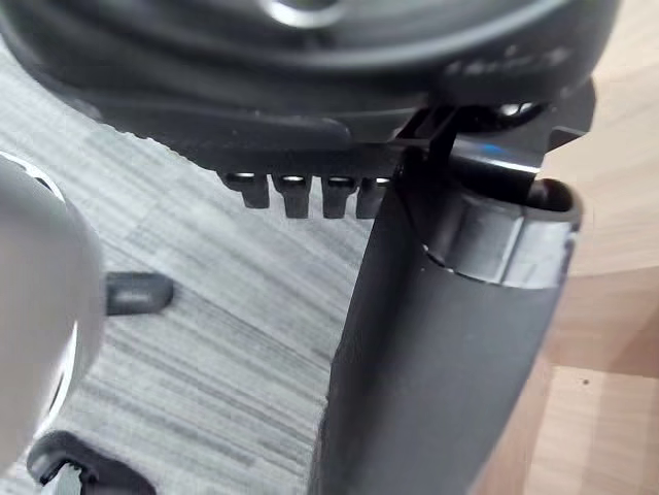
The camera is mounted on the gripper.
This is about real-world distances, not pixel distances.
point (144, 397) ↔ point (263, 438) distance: 215 mm
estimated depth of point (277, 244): 634 mm
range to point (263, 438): 570 mm
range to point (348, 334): 62 mm
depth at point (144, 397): 511 mm
